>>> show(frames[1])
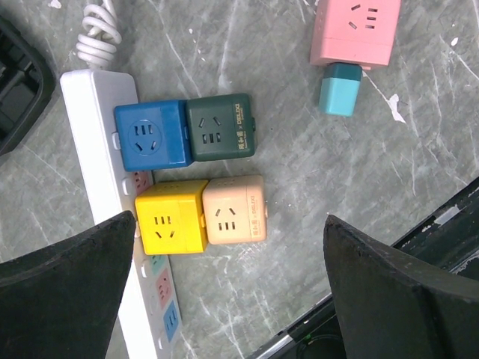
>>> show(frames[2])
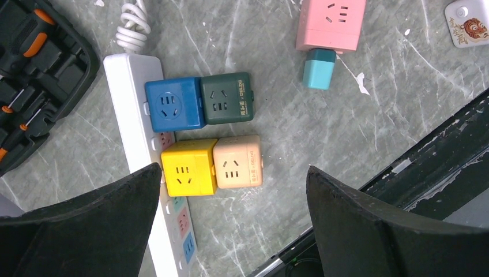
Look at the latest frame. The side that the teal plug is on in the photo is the right.
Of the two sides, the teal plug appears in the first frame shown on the right.
